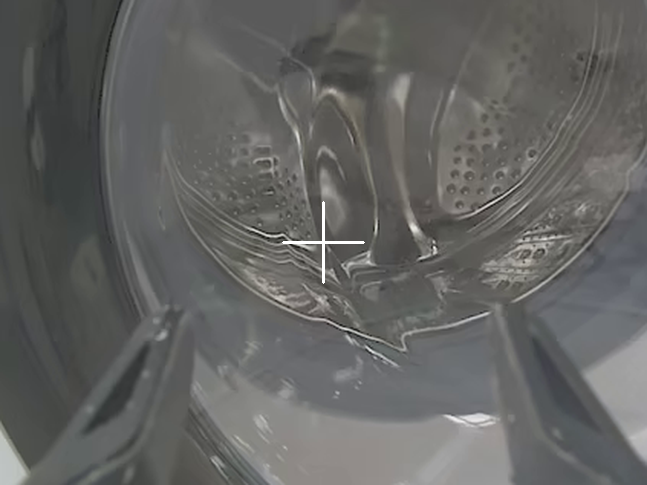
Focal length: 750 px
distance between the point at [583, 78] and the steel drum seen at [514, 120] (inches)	1.7
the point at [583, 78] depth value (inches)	16.0
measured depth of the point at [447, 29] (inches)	15.6
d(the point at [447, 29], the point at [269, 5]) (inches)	3.7
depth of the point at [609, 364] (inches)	17.7
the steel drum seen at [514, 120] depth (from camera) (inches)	16.6
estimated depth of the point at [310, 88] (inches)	16.1
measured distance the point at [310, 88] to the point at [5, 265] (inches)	7.0
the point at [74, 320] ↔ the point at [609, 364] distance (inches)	12.2
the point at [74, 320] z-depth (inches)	14.8
